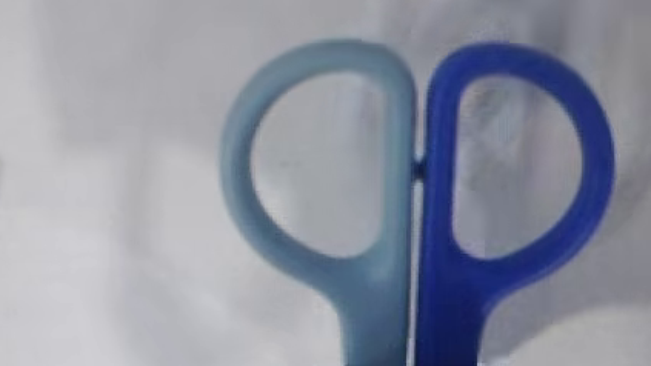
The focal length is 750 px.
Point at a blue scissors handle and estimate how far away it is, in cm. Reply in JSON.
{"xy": [460, 286], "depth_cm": 10.7}
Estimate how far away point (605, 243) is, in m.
0.131
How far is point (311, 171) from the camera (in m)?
0.131
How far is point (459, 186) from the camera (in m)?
0.129
